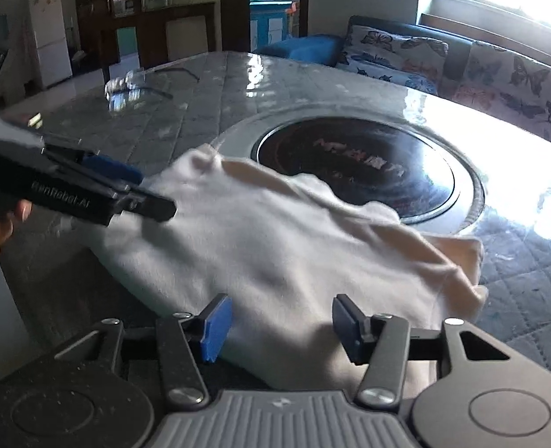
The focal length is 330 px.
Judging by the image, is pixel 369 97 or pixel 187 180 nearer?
pixel 187 180

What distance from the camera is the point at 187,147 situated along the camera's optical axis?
0.369 meters

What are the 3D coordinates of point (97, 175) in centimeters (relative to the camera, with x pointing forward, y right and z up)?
(18.0, -11.1, 3.0)

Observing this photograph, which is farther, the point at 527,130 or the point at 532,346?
the point at 527,130

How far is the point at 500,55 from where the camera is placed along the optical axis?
125.2cm

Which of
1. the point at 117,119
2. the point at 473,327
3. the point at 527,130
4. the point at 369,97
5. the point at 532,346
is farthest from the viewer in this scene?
the point at 527,130

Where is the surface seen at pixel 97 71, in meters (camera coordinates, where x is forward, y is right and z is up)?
(3.588, -2.422, 2.058)

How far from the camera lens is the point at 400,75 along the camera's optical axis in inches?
60.75

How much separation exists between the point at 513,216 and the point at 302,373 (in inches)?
11.02

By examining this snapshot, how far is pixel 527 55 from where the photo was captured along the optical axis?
1390 millimetres

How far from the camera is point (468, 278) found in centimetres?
19.8

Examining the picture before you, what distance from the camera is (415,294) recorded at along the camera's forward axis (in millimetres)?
183

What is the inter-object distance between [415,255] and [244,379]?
0.136 metres

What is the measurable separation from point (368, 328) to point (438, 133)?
0.413m

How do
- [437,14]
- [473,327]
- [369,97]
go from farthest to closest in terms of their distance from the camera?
[437,14] → [369,97] → [473,327]

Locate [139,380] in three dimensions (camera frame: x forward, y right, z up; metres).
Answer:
(0.153, -0.075, -0.085)

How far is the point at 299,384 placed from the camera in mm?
139

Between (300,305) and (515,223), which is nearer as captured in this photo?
(300,305)

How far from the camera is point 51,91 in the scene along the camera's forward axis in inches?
127.82

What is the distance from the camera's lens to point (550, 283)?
0.664 ft

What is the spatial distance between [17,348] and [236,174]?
230 millimetres

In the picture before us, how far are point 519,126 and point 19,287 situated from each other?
192.3 centimetres

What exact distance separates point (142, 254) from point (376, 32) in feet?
6.384
